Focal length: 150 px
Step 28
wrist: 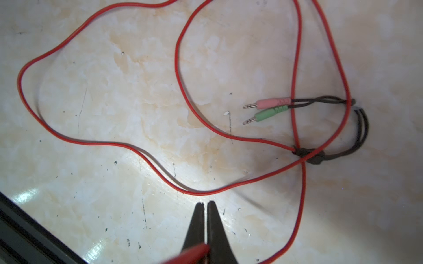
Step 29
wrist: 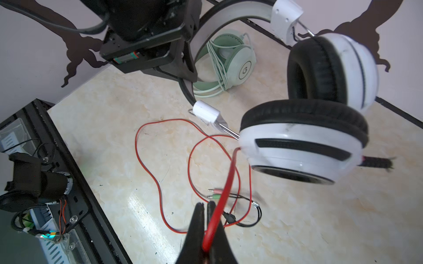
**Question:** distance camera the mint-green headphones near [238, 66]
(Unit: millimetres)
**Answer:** Around 385 millimetres

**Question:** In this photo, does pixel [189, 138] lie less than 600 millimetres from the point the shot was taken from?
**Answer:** Yes

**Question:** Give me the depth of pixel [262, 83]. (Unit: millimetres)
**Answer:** Around 461 millimetres

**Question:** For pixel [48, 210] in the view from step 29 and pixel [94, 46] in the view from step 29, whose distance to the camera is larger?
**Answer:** Pixel [94, 46] in the view from step 29

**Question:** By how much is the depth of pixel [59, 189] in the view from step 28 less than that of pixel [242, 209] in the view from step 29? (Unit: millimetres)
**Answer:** 151 millimetres

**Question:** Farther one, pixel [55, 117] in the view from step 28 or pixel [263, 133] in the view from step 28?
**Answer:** Pixel [55, 117] in the view from step 28

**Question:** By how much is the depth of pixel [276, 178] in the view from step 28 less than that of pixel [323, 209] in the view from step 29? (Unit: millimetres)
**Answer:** 168 millimetres

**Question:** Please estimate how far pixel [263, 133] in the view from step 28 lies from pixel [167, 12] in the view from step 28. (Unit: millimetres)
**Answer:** Around 174 millimetres

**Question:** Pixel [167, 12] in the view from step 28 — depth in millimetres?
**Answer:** Around 177 millimetres

